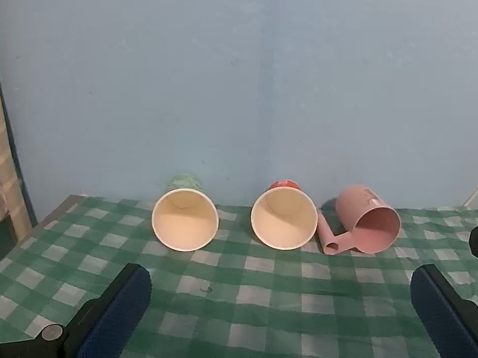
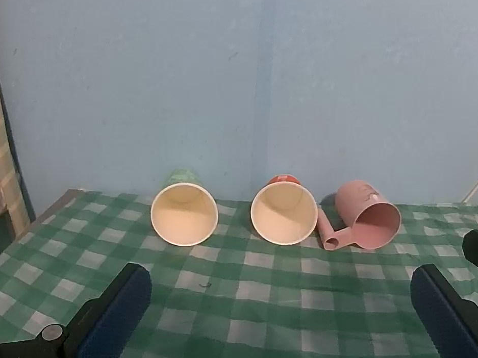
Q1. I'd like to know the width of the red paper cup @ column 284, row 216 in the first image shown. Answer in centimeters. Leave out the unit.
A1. 9.2

